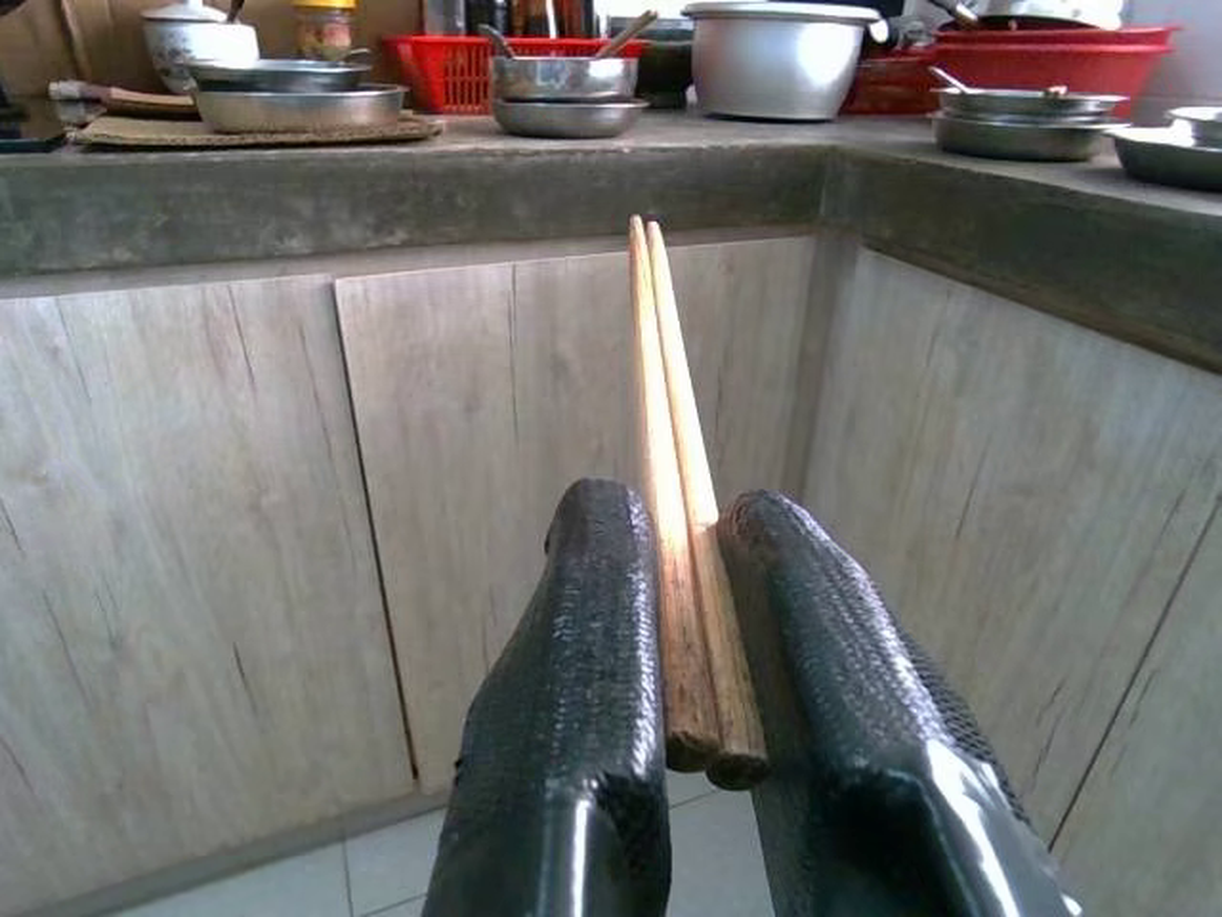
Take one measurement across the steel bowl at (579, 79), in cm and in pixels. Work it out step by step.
True span: about 13.6 cm
Endpoints: (491, 79), (634, 79)
Span in the image = 634 - 491 = 143 px
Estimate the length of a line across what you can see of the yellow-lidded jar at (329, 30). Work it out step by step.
True span: about 6.6 cm
Endpoints: (296, 30), (352, 30)
Span in the image = 352 - 296 = 56 px
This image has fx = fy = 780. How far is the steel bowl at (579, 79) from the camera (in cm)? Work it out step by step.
Distance = focal length * true span / span in the image = 780 * 13.6 / 143 = 74.2 cm
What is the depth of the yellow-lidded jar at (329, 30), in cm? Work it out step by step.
Distance = focal length * true span / span in the image = 780 * 6.6 / 56 = 91.9 cm
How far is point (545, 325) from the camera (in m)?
0.73
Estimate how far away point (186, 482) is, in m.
0.68
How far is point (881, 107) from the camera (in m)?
1.11
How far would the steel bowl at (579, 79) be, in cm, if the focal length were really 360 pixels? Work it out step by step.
Distance = focal length * true span / span in the image = 360 * 13.6 / 143 = 34.2 cm
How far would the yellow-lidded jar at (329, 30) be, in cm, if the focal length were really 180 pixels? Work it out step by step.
Distance = focal length * true span / span in the image = 180 * 6.6 / 56 = 21.2 cm
